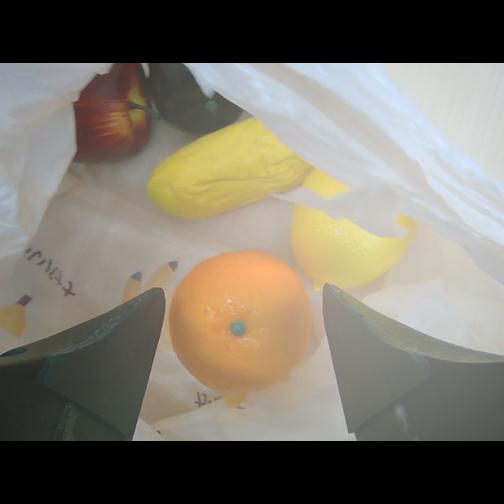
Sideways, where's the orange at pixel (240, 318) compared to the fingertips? Close to 0.002 m to the right.
